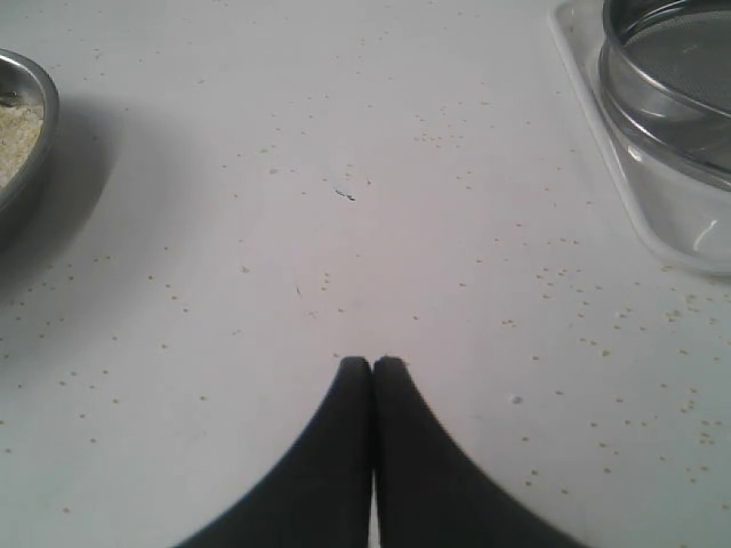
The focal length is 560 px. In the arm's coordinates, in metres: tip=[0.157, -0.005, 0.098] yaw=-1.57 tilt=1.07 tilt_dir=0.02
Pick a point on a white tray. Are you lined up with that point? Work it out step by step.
White tray: pixel (679, 214)
Spot straight below the gripper: (375, 541)
Offset right in the image ≈ 0.161 m
Offset up in the image ≈ 0.156 m
Image right, in the arm's axes = (cos(yaw), sin(yaw)) = (cos(-1.57), sin(-1.57)) = (0.001, -1.000)
Image up, in the arm's axes = (-sin(yaw), cos(yaw)) = (1.000, 0.001)
Move = offset right · image right + offset up · image up = 0.161 · (0.001, -1.000) + 0.156 · (1.000, 0.001) = (0.156, -0.161) m
Target = tip + move = (0.157, -0.005) + (0.156, -0.161) = (0.313, -0.166) m
Length of the move = √(0.156² + (-0.161)²) = 0.224 m
Lined up (within 0.02 m)? 0.224 ≥ 0.02, so no
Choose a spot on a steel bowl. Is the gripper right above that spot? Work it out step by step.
Steel bowl: pixel (24, 79)
Spot straight below the gripper: (375, 541)
Offset right in the image ≈ -0.221 m
Offset up in the image ≈ 0.262 m
Image right, in the arm's axes = (cos(yaw), sin(yaw)) = (cos(-1.57), sin(-1.57)) = (0.001, -1.000)
Image up, in the arm's axes = (-sin(yaw), cos(yaw)) = (1.000, 0.001)
Move = offset right · image right + offset up · image up = -0.221 · (0.001, -1.000) + 0.262 · (1.000, 0.001) = (0.262, 0.221) m
Target = tip + move = (0.157, -0.005) + (0.262, 0.221) = (0.419, 0.216) m
Length of the move = √(0.262² + 0.221²) = 0.343 m
Lined up (within 0.02 m)? 0.343 ≥ 0.02, so no
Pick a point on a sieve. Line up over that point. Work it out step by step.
Sieve: pixel (666, 50)
Spot straight below the gripper: (375, 541)
Offset right in the image ≈ 0.200 m
Offset up in the image ≈ 0.301 m
Image right, in the arm's axes = (cos(yaw), sin(yaw)) = (cos(-1.57), sin(-1.57)) = (0.001, -1.000)
Image up, in the arm's axes = (-sin(yaw), cos(yaw)) = (1.000, 0.001)
Move = offset right · image right + offset up · image up = 0.200 · (0.001, -1.000) + 0.301 · (1.000, 0.001) = (0.301, -0.200) m
Target = tip + move = (0.157, -0.005) + (0.301, -0.200) = (0.458, -0.205) m
Length of the move = √(0.301² + (-0.200)²) = 0.361 m
Lined up before the move (within 0.02 m)? 0.361 ≥ 0.02, so no
